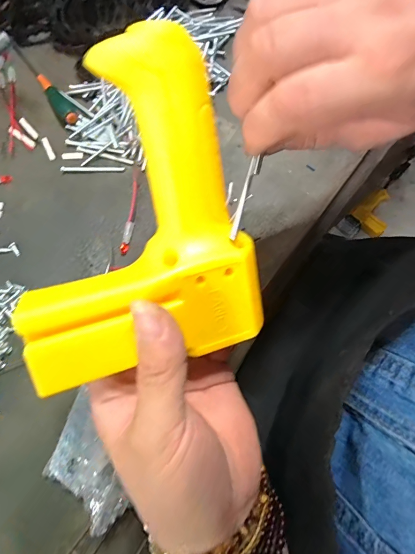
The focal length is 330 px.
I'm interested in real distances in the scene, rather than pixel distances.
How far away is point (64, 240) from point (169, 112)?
199 mm

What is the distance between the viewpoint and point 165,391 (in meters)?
0.143

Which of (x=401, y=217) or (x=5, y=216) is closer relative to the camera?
(x=5, y=216)

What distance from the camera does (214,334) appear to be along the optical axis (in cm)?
17.0

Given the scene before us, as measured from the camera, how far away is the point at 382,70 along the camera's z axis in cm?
11.5

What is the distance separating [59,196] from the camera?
0.307 metres

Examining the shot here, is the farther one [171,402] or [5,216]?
[5,216]

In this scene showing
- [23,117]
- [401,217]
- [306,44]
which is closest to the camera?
[306,44]

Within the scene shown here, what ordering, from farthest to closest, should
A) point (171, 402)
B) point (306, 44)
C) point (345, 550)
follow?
point (345, 550) > point (171, 402) > point (306, 44)

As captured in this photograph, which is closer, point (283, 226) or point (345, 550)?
point (345, 550)

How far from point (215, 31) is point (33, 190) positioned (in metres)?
0.258

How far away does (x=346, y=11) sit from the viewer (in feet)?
0.375

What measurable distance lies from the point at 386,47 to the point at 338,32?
0.018 m

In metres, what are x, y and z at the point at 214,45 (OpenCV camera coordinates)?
(0.007, -0.252, 0.332)

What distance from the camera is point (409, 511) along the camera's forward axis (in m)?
0.148

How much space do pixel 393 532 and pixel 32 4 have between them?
54.8 centimetres

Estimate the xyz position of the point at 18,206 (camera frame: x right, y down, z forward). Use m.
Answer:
(-0.178, -0.068, 0.305)

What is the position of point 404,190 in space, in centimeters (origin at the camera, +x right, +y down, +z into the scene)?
(68.8, -30.8, 114.1)

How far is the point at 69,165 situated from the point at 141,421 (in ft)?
0.836

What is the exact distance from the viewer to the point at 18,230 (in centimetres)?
29.9

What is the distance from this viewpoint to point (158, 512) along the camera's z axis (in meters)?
0.155

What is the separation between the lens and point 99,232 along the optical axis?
0.296 m

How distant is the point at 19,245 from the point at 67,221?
0.045 meters
